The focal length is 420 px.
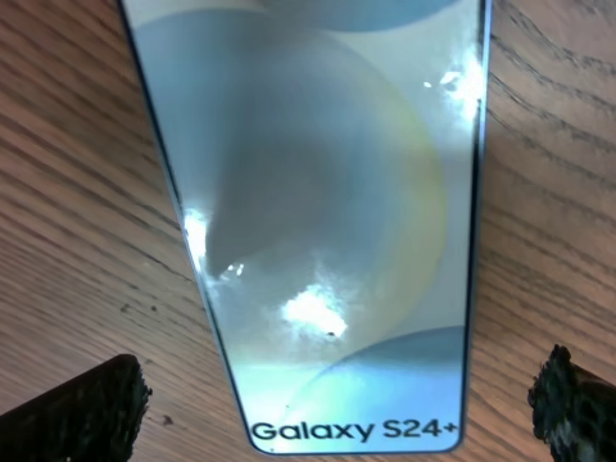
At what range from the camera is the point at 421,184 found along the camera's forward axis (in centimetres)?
9.7

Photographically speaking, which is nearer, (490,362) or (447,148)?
(447,148)

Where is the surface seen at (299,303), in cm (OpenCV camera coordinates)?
(-0.2, 2.0, 11.6)

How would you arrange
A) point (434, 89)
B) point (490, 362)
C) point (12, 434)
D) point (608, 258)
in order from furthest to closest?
point (490, 362)
point (608, 258)
point (434, 89)
point (12, 434)

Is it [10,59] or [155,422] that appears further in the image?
[155,422]

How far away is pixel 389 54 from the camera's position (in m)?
0.085

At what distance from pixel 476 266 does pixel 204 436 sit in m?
0.121

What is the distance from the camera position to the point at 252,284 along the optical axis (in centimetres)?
11.5

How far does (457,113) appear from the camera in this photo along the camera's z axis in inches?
3.47

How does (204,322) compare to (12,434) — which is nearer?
(12,434)

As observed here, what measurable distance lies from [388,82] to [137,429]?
0.315ft

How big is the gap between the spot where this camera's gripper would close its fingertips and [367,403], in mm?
44

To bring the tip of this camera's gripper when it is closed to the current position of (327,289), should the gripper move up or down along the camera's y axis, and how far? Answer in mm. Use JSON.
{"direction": "up", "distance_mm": 18}

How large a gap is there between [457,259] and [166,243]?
0.265ft

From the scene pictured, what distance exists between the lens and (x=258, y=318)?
12.0 centimetres

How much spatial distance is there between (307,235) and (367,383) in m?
0.054

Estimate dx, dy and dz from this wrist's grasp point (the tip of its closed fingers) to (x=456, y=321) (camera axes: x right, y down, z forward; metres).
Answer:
(0.033, -0.009, 0.018)

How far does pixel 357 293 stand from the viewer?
0.369 feet

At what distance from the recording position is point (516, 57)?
8.9cm

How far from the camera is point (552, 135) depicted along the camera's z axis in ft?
0.313

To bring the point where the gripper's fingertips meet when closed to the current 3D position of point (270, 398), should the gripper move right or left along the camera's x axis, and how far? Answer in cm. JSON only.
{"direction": "left", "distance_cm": 2.0}

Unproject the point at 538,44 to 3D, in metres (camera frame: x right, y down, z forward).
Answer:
(0.051, -0.041, 0.087)

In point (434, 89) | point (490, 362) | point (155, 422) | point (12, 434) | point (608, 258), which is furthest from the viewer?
point (155, 422)

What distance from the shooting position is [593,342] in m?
0.121

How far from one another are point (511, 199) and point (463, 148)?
2.4cm

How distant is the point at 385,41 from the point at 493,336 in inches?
3.65

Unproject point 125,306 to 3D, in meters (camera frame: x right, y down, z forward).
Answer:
(-0.056, 0.023, 0.135)
